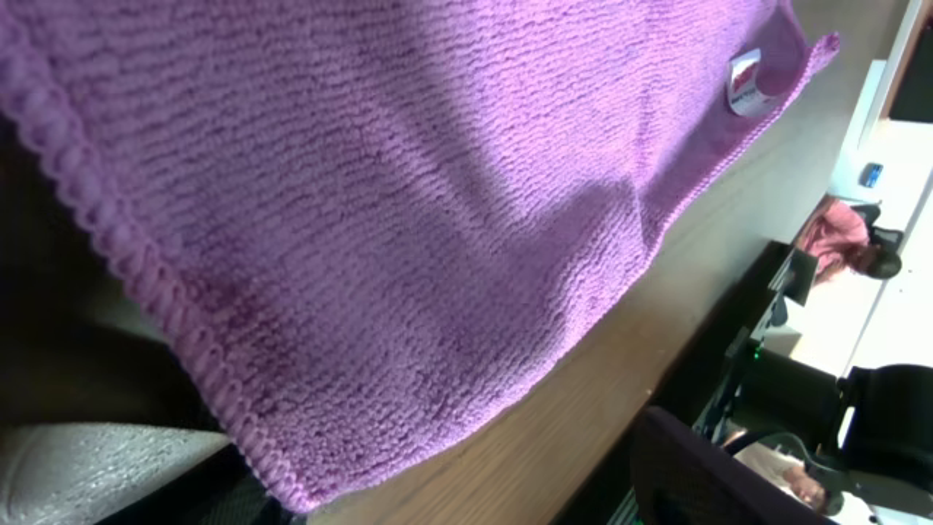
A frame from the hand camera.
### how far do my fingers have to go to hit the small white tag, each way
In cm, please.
12.2 to the right; 4.5 up; 14.2 forward

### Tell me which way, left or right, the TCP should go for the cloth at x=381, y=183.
left

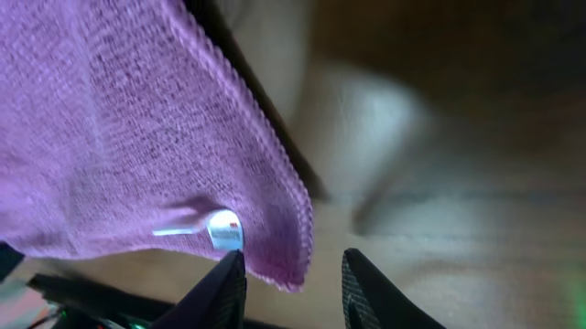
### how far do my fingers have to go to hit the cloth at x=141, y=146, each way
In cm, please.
5.0 to the left; 3.5 up; 2.1 forward

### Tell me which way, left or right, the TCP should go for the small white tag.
left

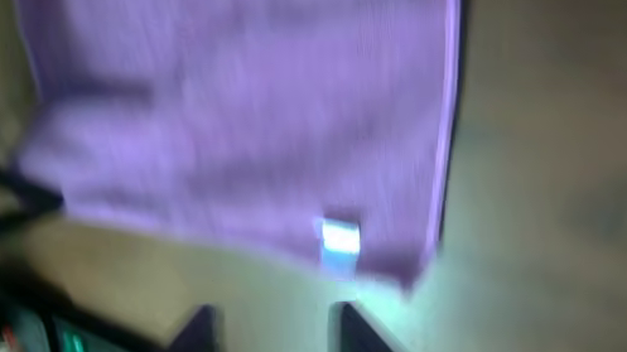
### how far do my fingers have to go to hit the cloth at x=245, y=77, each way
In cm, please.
1.5 to the left; 3.2 up; 15.2 forward

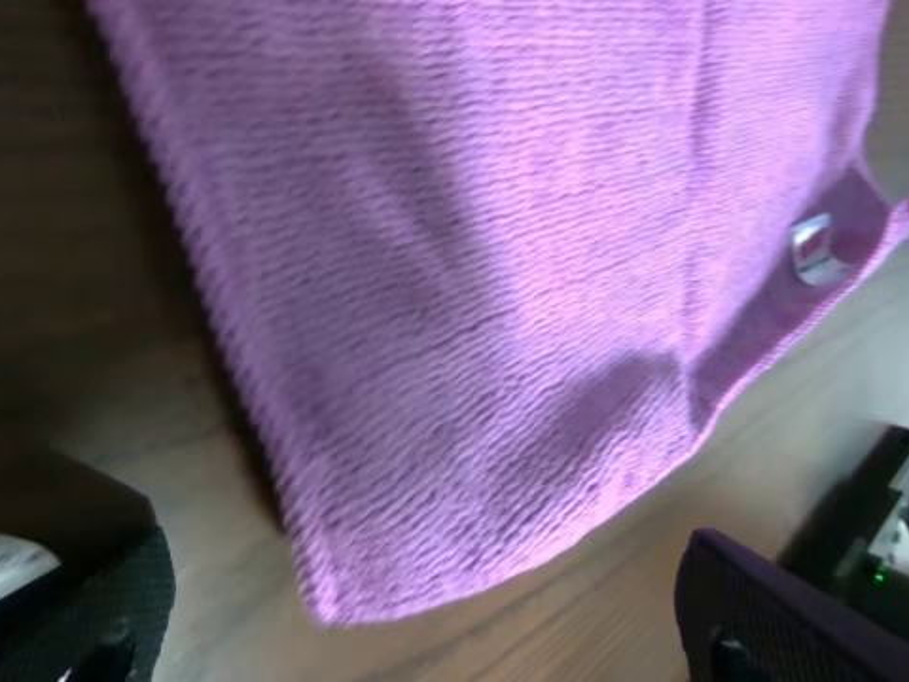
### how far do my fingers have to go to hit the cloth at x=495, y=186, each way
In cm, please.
1.7 to the right; 4.6 up; 5.4 forward

